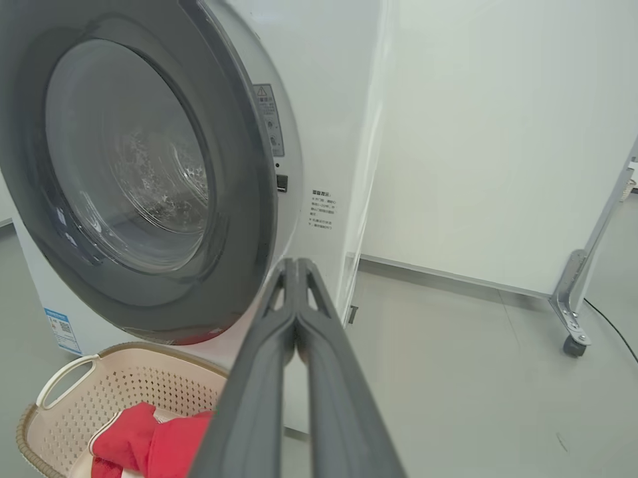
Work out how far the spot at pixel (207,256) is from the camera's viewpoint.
approx. 37.9 cm
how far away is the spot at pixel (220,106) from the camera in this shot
approx. 28.8 cm
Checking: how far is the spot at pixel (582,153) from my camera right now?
approx. 78.8 cm
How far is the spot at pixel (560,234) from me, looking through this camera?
approx. 88.1 cm
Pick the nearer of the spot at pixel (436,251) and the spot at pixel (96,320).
the spot at pixel (96,320)
